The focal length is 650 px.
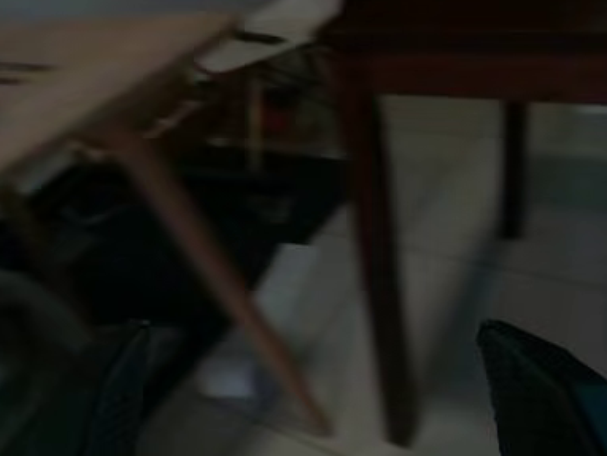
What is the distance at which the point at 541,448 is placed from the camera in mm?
88

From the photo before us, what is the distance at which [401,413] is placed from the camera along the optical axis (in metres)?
0.935

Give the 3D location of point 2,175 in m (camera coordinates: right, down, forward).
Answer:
(-0.235, -0.041, 0.484)

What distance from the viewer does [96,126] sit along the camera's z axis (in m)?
0.560

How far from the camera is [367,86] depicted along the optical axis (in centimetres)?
66.6

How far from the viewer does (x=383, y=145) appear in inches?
28.59

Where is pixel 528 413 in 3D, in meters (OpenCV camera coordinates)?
(0.032, 0.026, 0.093)

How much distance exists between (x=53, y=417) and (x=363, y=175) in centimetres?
66.9

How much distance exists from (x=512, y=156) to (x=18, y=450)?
4.301 ft

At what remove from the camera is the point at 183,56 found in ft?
2.121

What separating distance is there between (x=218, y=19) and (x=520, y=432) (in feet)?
2.213

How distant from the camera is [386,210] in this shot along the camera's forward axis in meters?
0.769

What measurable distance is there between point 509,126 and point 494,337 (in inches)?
48.81

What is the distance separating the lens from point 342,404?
3.482 ft

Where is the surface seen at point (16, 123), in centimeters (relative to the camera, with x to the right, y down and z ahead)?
(-25.1, -9.2, 54.8)

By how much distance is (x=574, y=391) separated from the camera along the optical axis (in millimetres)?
85
